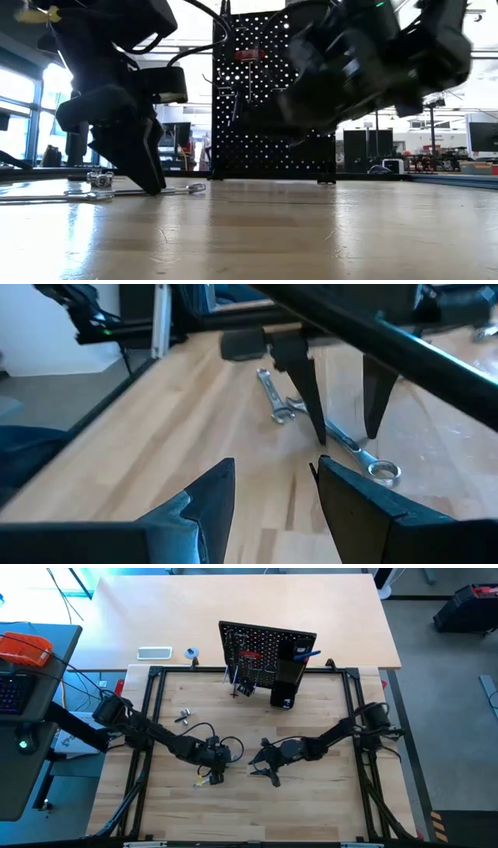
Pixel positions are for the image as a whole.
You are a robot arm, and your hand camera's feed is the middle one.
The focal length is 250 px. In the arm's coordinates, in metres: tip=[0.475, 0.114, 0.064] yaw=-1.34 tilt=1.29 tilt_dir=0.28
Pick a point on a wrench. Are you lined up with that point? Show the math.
Wrench: at (351, 446)
Where the gripper would land if lowered straight down: (289, 549)
Offset right in the picture ≈ 0.059 m
Offset up in the picture ≈ 0.077 m
Picture right, in the arm's axes = (cos(yaw), sin(yaw)) = (cos(-1.34), sin(-1.34)) = (0.229, -0.973)
Picture up, in the arm's axes = (-sin(yaw), cos(yaw)) = (0.973, 0.229)
Move = offset right × picture right + offset up × picture up = 0.059 × (0.229, -0.973) + 0.077 × (0.973, 0.229) = (0.088, -0.040) m
Goal = tip + move = (0.475, 0.114) + (0.088, -0.040) = (0.563, 0.074) m
Length of the move = √(0.088² + (-0.040)²) = 0.097 m
Lined up (within 0.02 m)? 0.097 ≥ 0.02, so no
